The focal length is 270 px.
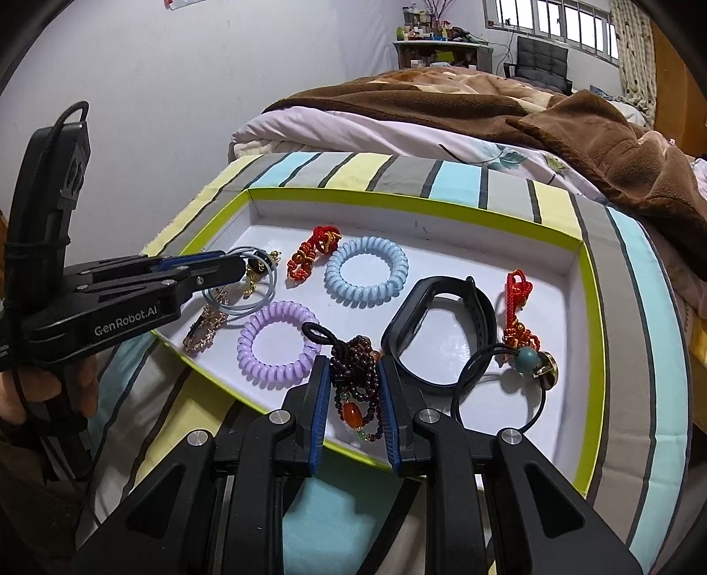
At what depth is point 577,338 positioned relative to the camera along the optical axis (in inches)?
4.51

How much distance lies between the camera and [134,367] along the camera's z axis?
16.3 cm

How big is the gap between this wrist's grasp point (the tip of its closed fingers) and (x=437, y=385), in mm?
41

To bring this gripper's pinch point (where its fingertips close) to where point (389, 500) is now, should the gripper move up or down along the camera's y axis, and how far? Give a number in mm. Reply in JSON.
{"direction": "down", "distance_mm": 56}

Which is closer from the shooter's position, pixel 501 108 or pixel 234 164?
pixel 234 164

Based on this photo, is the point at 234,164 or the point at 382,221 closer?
the point at 382,221

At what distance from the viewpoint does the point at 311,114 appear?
500 mm

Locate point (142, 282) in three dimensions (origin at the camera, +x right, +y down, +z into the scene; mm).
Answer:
(-98, -7, 100)

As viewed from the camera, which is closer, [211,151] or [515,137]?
[515,137]

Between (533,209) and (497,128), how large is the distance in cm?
35.4

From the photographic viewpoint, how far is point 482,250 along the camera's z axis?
0.170m

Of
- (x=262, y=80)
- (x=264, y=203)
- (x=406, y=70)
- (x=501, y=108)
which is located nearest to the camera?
(x=264, y=203)

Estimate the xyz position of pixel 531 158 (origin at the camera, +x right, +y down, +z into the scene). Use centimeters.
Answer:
(29.4, -22.6, 32.8)

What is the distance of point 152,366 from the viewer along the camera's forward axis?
16.3 cm

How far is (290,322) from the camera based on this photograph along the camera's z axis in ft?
0.537

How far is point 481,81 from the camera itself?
0.694 meters

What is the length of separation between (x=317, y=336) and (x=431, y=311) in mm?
67

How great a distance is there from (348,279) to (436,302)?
0.193 feet

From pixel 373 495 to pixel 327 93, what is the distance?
77.8 cm

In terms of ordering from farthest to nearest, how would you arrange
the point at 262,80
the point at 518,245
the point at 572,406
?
1. the point at 262,80
2. the point at 518,245
3. the point at 572,406

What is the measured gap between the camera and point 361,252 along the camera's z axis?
7.44 inches

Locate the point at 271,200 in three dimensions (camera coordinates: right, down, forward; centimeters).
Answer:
(-7.2, -8.7, 22.6)

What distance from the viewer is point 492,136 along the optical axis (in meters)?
0.399

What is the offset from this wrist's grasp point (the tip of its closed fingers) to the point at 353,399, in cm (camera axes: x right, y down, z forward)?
(0.0, 1.1, -1.0)

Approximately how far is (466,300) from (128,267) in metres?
0.215

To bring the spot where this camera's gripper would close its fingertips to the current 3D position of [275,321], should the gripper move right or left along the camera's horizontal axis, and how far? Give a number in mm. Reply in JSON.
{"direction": "left", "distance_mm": 49}

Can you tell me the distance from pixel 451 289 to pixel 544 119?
1.780 feet
